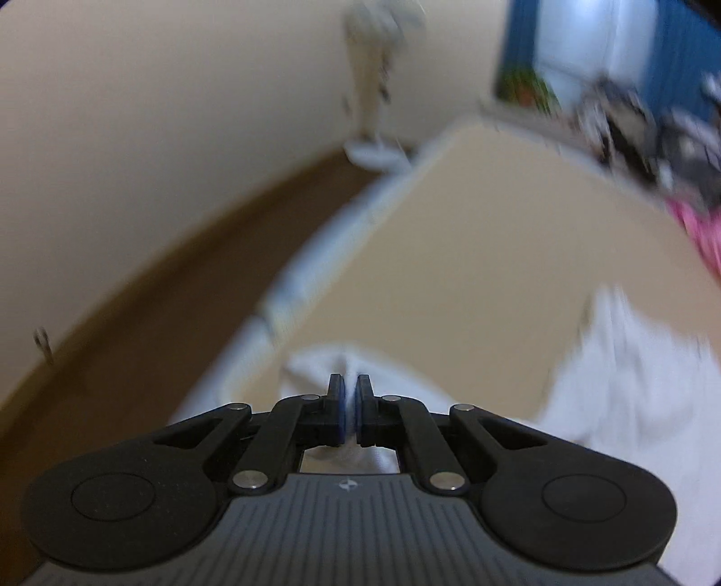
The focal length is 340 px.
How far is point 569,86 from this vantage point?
1.63 m

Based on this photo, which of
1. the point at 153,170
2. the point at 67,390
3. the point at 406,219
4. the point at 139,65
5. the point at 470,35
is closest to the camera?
the point at 406,219

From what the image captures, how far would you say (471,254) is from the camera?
20.07 inches

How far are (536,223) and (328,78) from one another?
1.42m

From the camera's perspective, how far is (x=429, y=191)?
2.138 feet

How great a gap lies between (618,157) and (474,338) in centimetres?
200.3

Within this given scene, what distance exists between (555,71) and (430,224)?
2.31 metres

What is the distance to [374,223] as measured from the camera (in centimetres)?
54.2

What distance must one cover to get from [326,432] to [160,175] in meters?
1.24

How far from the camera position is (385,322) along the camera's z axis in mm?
395

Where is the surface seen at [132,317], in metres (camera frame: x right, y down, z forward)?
(-0.770, 0.022, 1.050)

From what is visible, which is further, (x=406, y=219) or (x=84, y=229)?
(x=84, y=229)

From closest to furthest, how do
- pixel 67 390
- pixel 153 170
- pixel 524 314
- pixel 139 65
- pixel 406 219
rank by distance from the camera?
pixel 524 314 → pixel 406 219 → pixel 139 65 → pixel 67 390 → pixel 153 170

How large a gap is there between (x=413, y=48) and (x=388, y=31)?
0.925 feet

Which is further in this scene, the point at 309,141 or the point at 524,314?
the point at 309,141

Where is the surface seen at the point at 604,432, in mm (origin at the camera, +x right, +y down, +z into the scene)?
(290, 136, 284)

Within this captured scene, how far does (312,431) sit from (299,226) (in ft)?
4.73

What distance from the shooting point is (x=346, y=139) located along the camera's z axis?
6.207 ft

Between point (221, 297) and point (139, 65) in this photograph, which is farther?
point (221, 297)

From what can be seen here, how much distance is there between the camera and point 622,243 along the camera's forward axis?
2.108ft

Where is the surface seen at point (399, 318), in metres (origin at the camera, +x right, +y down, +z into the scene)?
(0.061, 0.008, 0.401)

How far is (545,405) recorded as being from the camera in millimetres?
323

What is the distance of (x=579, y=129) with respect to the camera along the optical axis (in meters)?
1.52
